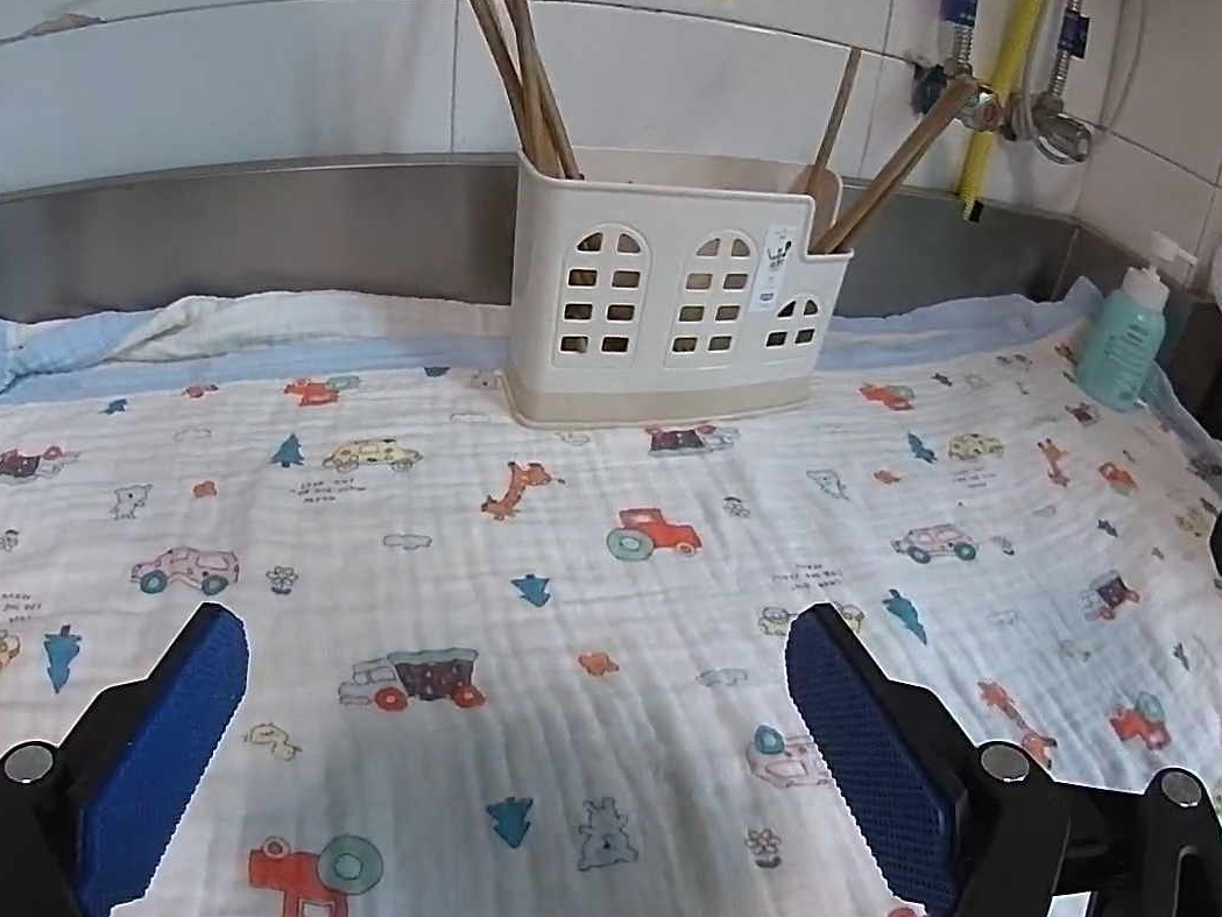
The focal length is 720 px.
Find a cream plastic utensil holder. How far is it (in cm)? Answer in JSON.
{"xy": [672, 293], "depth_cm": 36.1}
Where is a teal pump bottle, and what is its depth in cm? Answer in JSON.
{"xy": [1125, 336], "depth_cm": 44.8}
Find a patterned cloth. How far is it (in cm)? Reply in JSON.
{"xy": [517, 830], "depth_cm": 21.1}
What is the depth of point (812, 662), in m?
0.105
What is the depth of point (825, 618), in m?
0.105
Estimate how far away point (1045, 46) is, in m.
0.440
